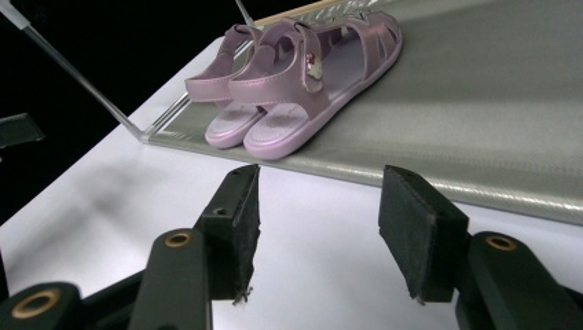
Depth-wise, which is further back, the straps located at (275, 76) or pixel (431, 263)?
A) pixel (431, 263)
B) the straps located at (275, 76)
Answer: B
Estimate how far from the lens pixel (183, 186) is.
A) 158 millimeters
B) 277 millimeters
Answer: B
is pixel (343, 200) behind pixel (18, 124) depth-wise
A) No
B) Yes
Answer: A
